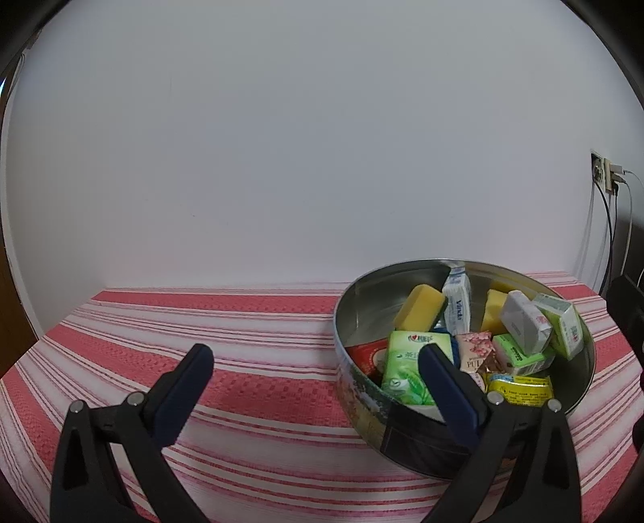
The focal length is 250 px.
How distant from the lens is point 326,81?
0.914 ft

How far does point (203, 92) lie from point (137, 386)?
42.0cm

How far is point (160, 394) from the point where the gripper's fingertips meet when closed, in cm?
8.6

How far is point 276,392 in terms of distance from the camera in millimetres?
201

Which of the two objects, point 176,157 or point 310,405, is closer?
point 310,405

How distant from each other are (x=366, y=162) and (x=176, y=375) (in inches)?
13.42

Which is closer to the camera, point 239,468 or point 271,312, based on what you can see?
point 239,468

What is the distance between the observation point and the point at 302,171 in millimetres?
340

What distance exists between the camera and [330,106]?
0.973 ft

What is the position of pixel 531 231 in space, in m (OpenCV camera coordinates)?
(0.388, -0.080, 0.343)

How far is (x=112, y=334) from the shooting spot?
10.86 inches

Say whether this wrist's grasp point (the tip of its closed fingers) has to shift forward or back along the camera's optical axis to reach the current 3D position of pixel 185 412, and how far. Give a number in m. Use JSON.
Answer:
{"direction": "back", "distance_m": 0.058}

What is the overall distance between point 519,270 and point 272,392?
468mm

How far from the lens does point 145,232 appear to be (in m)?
0.39

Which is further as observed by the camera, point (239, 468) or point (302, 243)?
point (302, 243)

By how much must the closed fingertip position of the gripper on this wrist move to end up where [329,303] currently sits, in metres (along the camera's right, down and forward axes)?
(0.007, 0.006, 0.207)

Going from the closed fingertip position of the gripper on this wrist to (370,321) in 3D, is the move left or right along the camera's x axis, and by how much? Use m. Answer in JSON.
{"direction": "right", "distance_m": 0.052}

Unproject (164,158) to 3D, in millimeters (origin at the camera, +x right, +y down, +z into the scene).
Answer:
(-275, -198, 330)

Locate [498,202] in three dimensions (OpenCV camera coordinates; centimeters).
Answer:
(29.4, -12.0, 33.2)

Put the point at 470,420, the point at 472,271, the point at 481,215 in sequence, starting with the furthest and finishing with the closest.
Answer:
the point at 481,215 → the point at 472,271 → the point at 470,420

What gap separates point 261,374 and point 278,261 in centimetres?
21.3

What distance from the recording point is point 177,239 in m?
0.39

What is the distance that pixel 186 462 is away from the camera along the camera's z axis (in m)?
0.13

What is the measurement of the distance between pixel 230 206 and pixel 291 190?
102mm

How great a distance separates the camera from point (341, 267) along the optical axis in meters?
0.40

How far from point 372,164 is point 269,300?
0.25 meters

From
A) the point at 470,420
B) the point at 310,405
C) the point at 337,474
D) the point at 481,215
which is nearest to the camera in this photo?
the point at 470,420
